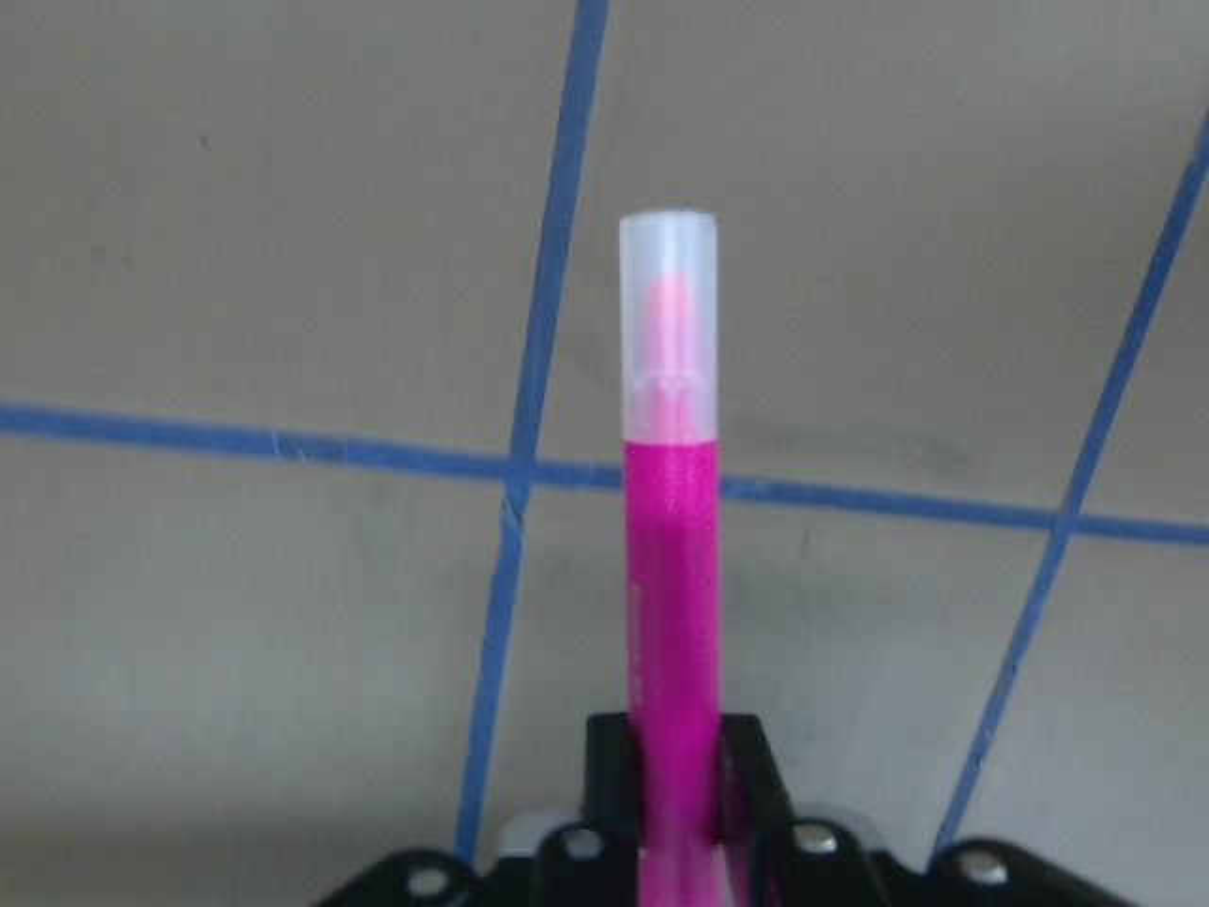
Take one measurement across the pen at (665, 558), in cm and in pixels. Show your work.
Actual size ≈ 1.5 cm
Edges: (628, 559), (717, 558)
Apparent size = √((717 - 628)² + (559 - 558)²) = 89 px
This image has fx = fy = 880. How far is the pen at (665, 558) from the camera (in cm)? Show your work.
Distance = focal length × actual size / apparent size = 880 × 1.5 / 89 = 14.8 cm
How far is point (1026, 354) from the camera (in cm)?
34.5
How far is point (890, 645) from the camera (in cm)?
38.4
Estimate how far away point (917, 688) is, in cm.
39.6
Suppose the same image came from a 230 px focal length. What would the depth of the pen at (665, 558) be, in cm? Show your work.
Distance = focal length × actual size / apparent size = 230 × 1.5 / 89 = 3.9 cm
